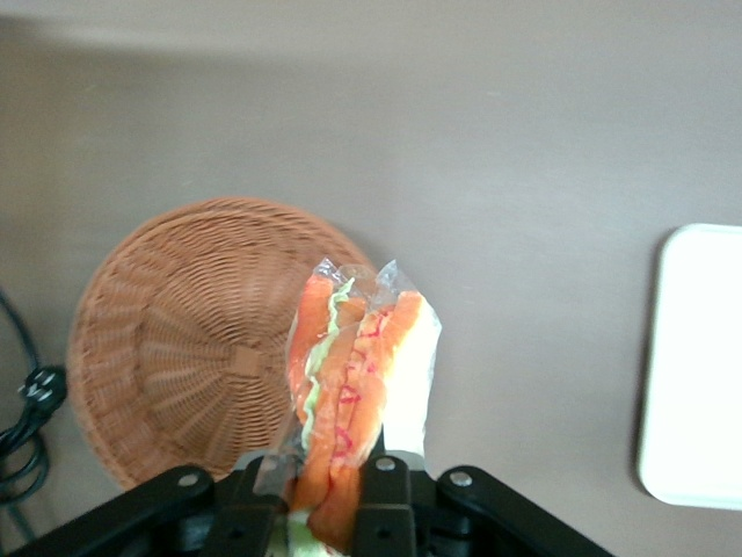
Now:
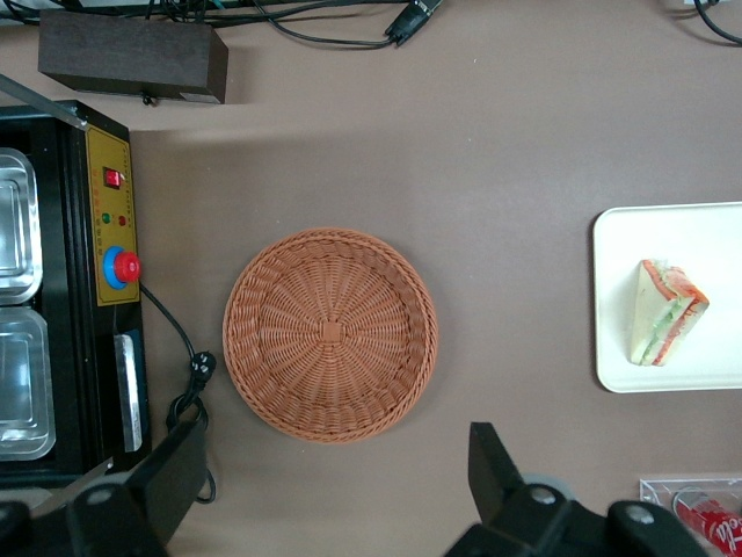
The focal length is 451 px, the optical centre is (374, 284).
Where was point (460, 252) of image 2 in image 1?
[458, 263]
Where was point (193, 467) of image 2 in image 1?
on the gripper
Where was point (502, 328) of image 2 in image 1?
[506, 385]
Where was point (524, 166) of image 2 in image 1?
[571, 144]
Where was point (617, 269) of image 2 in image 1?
[690, 318]
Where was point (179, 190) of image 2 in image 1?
[40, 115]
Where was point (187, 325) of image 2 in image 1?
[33, 322]
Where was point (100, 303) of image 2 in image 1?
out of view
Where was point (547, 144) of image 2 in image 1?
[610, 115]
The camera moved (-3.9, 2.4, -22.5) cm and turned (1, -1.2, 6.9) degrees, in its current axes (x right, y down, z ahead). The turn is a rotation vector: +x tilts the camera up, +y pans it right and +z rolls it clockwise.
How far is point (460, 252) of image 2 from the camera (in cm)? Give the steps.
Match in image 1: (458, 263)
Lens distortion: small
Without the rotation = (458, 263) rotated by (-1, 1.2, -6.9) degrees = (465, 260)
Shift in y = 260 - 252 = 8 px, too small to triangulate
Depth ~ 65.2 cm
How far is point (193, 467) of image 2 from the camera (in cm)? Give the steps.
Match in image 1: it moves with the camera, so can't triangulate
Depth ~ 13.9 cm
